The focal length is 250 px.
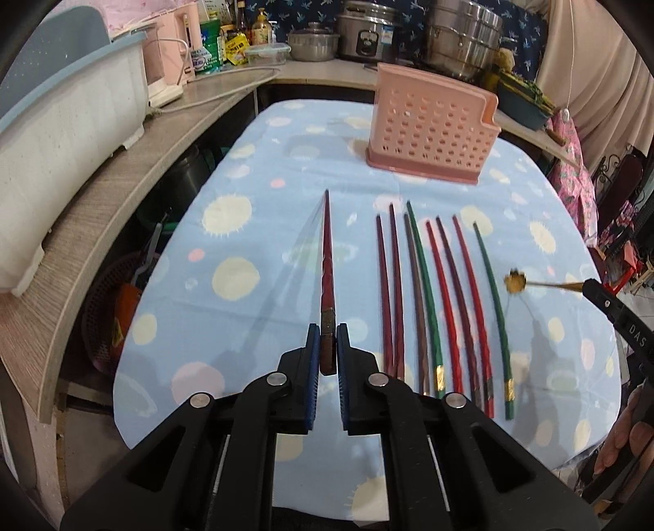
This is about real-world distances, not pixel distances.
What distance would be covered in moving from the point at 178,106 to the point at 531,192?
71.0cm

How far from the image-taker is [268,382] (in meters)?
0.072

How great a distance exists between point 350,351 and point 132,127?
421mm

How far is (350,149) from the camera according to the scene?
368mm

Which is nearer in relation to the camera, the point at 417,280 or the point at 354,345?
the point at 354,345

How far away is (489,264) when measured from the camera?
9.93 inches

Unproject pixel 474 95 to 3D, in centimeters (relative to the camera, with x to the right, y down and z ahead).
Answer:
(18.4, -21.2, 22.2)

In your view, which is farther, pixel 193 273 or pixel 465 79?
pixel 465 79

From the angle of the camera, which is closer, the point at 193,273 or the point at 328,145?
the point at 193,273

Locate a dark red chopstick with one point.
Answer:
(327, 262)

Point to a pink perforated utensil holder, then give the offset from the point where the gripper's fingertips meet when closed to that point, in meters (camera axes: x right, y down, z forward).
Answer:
[429, 123], offset (0.131, -0.218, 0.139)

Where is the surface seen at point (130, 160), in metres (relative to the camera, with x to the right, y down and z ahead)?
(-0.278, -0.147, 0.249)

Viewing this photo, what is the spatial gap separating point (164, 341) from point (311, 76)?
67.8 cm

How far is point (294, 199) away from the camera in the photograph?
295 millimetres

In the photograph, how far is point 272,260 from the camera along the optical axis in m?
0.246

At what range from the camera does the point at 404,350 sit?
20.0 centimetres

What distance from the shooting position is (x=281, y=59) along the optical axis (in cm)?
60.4

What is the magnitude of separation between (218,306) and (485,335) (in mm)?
256

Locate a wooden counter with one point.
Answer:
(106, 213)

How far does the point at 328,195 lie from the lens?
29.9cm

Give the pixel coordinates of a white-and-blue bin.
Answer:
(61, 123)
